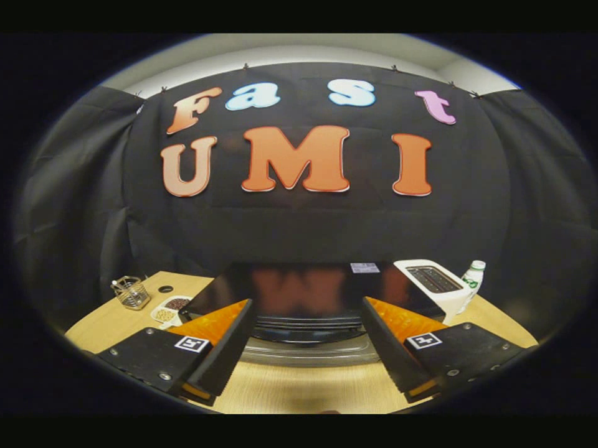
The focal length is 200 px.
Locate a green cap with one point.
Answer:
[478,265]

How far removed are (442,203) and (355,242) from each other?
0.40 meters

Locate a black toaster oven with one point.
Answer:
(302, 283)

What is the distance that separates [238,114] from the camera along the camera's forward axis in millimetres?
649

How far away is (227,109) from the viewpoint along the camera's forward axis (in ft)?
2.12

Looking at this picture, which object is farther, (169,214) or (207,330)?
(169,214)

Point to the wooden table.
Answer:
[302, 385]

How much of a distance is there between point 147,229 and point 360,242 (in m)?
0.99

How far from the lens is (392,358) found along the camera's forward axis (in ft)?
0.24

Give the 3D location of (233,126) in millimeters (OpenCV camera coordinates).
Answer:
(-249, -429, 660)

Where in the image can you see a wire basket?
(131, 292)

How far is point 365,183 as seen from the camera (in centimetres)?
66.0

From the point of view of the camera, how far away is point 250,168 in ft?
2.25

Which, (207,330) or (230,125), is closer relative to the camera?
(207,330)

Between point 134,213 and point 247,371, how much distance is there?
38.32 inches

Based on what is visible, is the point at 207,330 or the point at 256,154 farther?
the point at 256,154

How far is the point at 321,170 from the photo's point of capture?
664 millimetres

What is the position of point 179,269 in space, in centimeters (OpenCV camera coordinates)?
(-58.3, 24.2, 83.8)

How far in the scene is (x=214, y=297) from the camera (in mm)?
283

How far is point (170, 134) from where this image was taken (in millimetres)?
690

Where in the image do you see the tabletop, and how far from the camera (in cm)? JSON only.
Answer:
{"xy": [166, 289], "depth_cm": 55.6}

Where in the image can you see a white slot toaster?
(433, 283)

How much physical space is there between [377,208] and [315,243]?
0.860 feet
